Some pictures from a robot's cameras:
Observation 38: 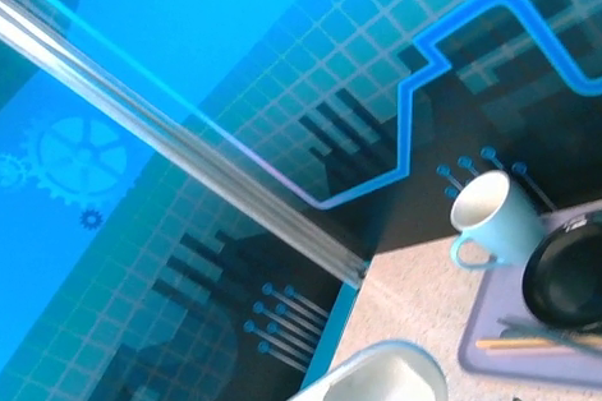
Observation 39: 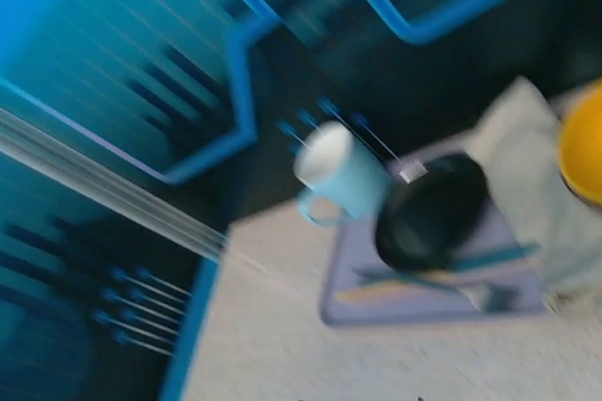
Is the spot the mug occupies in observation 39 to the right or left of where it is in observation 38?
left
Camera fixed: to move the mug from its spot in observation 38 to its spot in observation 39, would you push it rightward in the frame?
no
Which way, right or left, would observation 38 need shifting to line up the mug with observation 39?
left
